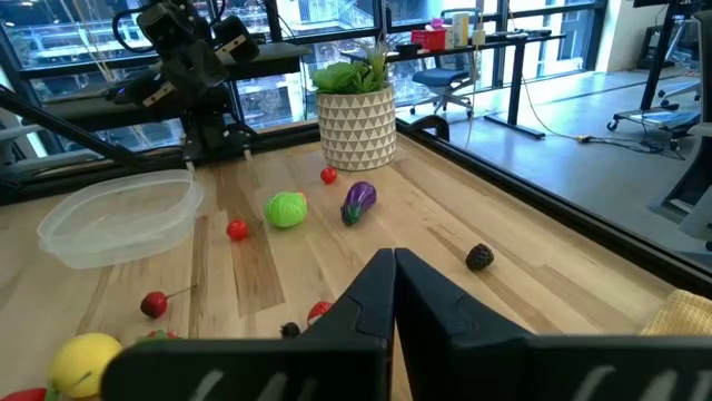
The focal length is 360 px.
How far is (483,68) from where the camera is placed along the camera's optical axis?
11.378ft

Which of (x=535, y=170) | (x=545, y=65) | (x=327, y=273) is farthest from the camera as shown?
(x=545, y=65)

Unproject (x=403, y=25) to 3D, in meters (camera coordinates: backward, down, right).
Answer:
(-3.092, -1.522, 0.358)

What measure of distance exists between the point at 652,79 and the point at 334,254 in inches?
133.09

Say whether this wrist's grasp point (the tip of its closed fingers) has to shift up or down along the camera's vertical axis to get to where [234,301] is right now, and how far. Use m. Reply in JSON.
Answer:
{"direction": "down", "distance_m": 0.078}

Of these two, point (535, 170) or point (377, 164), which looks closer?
point (377, 164)

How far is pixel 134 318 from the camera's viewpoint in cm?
34.0

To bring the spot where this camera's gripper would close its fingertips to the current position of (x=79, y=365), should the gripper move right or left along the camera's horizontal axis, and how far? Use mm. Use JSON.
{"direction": "left", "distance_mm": 209}

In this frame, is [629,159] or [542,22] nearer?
[629,159]

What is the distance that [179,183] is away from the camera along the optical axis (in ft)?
2.010

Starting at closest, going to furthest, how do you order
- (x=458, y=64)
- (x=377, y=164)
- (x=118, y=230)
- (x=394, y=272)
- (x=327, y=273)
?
(x=394, y=272), (x=327, y=273), (x=118, y=230), (x=377, y=164), (x=458, y=64)

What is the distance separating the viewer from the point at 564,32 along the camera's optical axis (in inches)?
148.17

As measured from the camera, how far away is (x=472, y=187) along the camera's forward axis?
0.521 metres

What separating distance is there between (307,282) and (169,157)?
1.584 feet

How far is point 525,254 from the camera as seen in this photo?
0.381 meters

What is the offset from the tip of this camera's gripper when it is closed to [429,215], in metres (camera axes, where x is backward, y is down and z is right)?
(-0.353, -0.002, 0.077)

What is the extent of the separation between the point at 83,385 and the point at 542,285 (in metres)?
0.378

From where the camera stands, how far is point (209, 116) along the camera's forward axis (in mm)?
676

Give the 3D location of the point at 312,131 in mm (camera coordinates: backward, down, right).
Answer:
(-789, -153, -108)

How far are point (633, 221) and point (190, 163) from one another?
1.876 m

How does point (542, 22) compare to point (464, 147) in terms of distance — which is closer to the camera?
point (464, 147)

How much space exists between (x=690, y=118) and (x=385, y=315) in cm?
330.4

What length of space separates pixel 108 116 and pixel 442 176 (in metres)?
1.000

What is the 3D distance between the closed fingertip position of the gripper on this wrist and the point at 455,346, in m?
0.054

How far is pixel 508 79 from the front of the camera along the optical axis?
11.604ft

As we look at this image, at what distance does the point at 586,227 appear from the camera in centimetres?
39.7

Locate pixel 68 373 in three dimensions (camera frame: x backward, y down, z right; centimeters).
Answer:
(-24.9, 11.9, -20.4)
